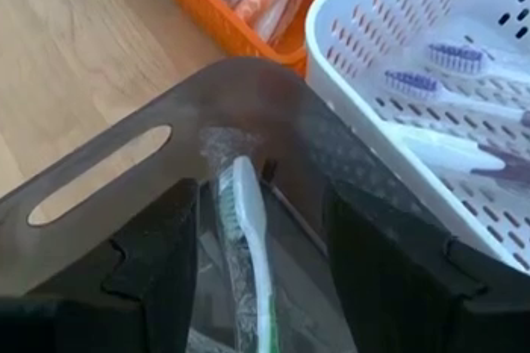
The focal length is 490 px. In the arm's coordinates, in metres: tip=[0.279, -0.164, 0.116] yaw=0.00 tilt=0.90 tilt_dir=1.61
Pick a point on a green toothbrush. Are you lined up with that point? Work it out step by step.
Green toothbrush: at (243, 235)
Going straight down, the gripper lands at: (248, 284)
Error right in the image ≈ -0.002 m
Error up in the image ≈ 0.018 m
Image right, in the arm's axes = (cos(yaw), sin(yaw)) = (cos(0.00), sin(0.00)) = (1.000, 0.000)
Image up, in the arm's axes = (-sin(yaw), cos(yaw)) = (0.000, 1.000)
Move = error right × image right + error up × image up = -0.002 × (1.000, 0.000) + 0.018 × (0.000, 1.000) = (-0.002, 0.018) m
Goal = tip + move = (0.279, -0.164) + (-0.002, 0.018) = (0.277, -0.146) m
Distance to move = √((-0.002)² + 0.018²) = 0.018 m
Lined up (within 0.02 m)? 0.018 < 0.02, so yes
